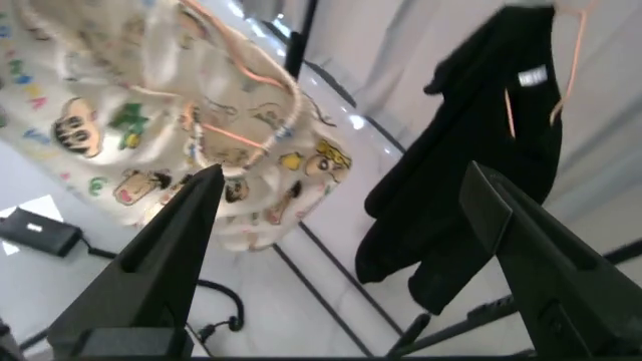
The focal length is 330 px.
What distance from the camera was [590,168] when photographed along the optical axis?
1.09 m

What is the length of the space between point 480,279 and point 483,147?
108.1cm

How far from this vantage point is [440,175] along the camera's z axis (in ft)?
1.76

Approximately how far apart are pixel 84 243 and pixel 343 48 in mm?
1437

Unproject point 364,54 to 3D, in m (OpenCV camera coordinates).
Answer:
(0.234, -0.624, 1.615)

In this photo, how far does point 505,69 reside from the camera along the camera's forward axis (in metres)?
0.46

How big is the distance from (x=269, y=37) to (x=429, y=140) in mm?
1654

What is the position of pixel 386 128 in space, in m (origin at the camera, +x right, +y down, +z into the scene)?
(0.358, -0.264, 1.686)

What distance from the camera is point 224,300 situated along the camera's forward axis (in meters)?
1.07

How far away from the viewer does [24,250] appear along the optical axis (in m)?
1.00

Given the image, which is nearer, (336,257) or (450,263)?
(450,263)

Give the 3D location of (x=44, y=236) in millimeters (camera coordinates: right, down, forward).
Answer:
(-851, 177, 993)

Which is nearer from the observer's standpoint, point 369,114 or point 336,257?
point 336,257

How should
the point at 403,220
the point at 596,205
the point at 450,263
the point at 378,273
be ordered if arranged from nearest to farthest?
the point at 450,263 < the point at 403,220 < the point at 378,273 < the point at 596,205

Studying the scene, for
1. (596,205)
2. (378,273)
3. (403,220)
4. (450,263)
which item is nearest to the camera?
(450,263)

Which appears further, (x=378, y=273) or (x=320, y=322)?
(x=320, y=322)

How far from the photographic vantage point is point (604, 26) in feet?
3.08

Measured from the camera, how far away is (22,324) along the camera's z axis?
894mm

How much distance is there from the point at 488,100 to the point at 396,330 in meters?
0.93

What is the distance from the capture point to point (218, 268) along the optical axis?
3.670 feet

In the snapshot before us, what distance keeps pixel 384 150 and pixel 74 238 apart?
1.33 meters

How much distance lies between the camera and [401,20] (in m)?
1.38

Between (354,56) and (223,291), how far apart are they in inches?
50.49
